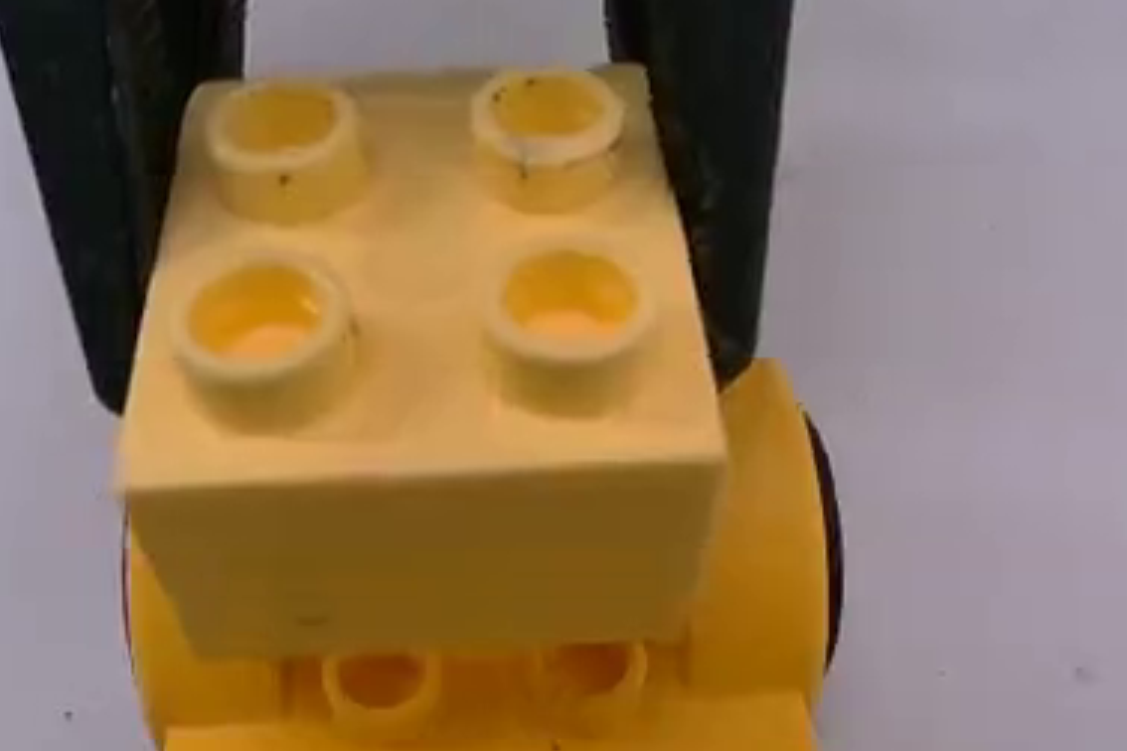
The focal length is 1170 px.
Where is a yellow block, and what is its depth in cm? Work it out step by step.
Position in the image: (424, 415)
Edge pixels: (134, 374), (706, 352)
Size in the image = sqrt((706 - 134)^2 + (374 - 352)^2) = 572 px
Actual size ≈ 3.3 cm
Depth = focal length * actual size / size in the image = 1170 * 3.3 / 572 = 6.8 cm
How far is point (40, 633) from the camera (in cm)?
12.3
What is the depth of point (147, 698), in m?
0.095
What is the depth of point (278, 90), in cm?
7.7
